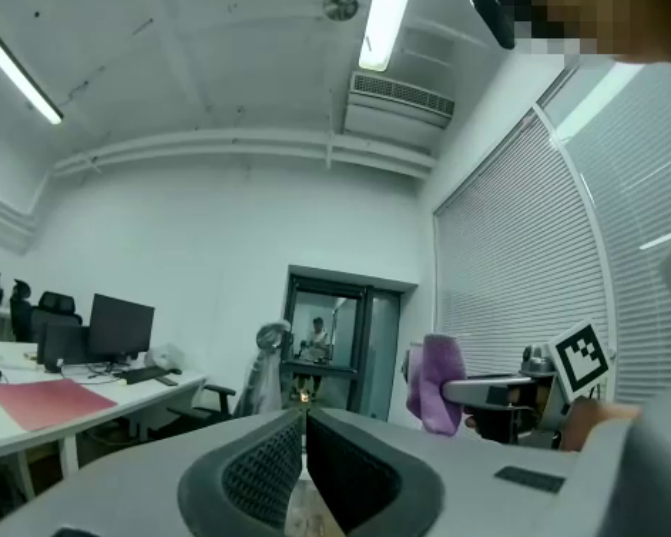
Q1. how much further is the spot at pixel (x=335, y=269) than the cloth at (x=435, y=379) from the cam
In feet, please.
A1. 5.5

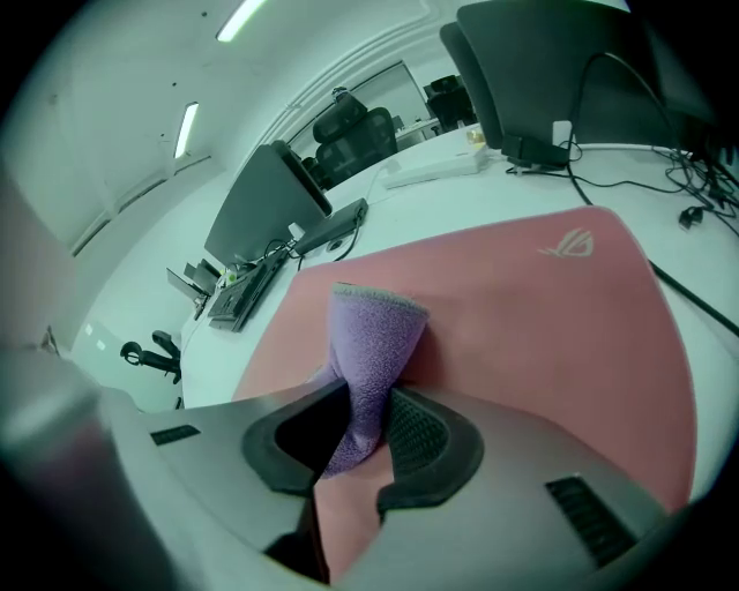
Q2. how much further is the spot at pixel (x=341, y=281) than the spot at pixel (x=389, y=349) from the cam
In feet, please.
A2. 0.4

